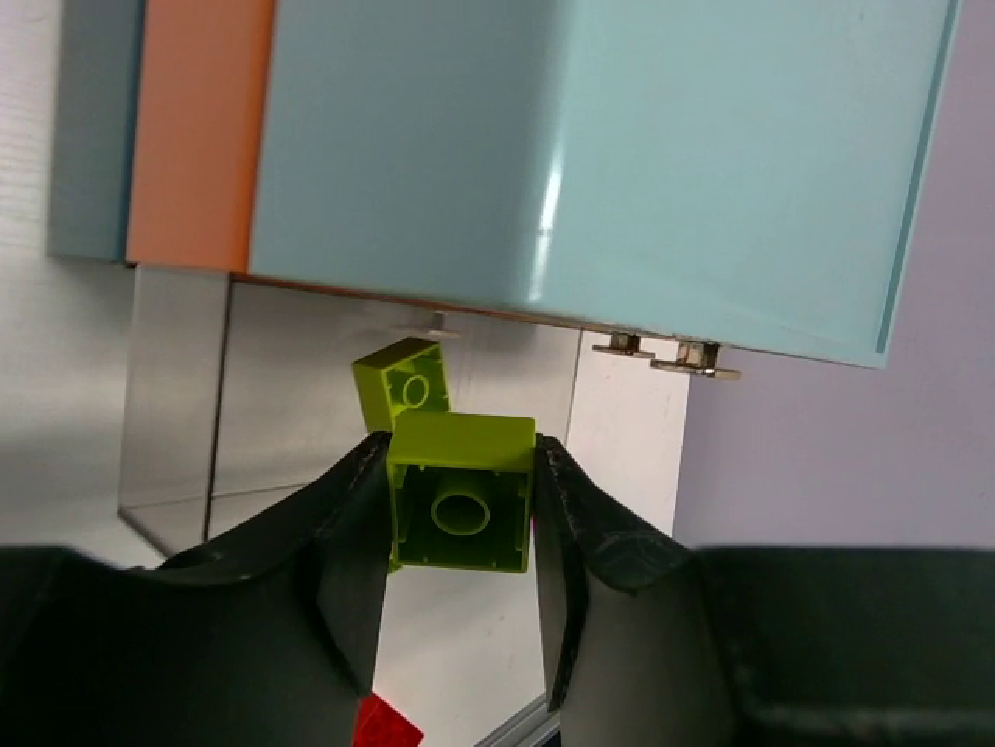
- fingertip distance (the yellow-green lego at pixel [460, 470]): 0.013 meters
